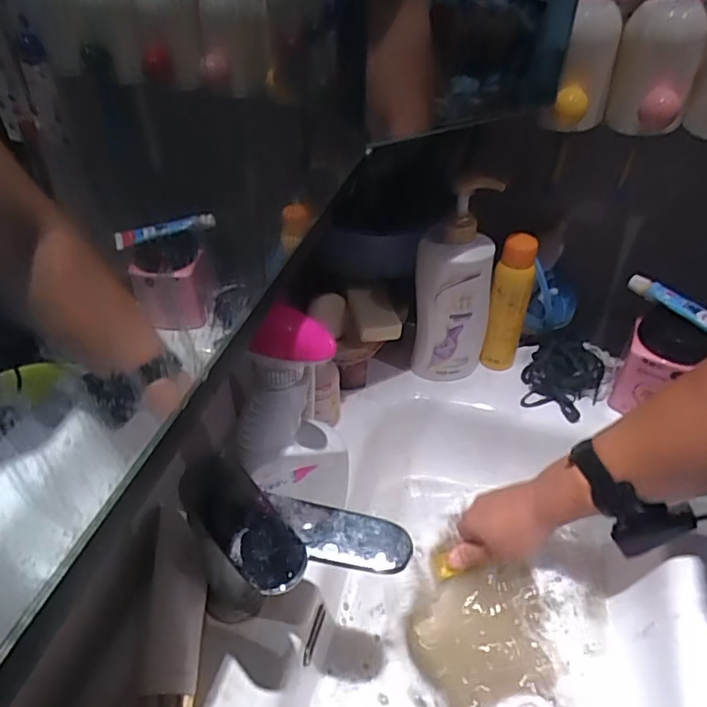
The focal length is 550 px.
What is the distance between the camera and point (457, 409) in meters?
0.664

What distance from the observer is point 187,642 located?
1.375 feet

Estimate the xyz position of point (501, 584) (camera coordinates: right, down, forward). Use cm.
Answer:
(16.1, 25.0, 59.5)

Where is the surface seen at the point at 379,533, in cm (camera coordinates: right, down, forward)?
(1.8, 12.6, 38.4)

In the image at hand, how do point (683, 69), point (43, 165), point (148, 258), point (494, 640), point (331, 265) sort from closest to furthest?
point (683, 69) → point (494, 640) → point (331, 265) → point (148, 258) → point (43, 165)

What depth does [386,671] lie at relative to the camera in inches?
20.27

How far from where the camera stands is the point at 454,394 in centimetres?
67.8

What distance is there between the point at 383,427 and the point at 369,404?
3.2 centimetres

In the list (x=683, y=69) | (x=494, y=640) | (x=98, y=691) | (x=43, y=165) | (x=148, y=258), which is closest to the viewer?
(x=98, y=691)

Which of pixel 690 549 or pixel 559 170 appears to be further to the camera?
pixel 559 170

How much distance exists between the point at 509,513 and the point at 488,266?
0.835 ft

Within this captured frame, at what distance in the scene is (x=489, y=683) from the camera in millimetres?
519

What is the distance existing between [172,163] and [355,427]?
473mm

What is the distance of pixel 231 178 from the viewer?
2.843 feet

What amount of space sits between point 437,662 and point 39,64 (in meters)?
0.853

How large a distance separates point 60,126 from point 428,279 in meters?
0.581

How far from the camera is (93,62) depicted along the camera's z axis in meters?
0.662

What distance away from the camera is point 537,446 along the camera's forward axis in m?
0.652

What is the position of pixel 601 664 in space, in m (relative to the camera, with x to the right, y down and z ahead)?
(0.238, 0.298, 0.527)

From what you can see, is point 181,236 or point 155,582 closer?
point 155,582

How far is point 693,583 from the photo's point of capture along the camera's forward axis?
490mm

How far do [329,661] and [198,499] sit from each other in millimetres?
274

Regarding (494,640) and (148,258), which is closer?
(494,640)
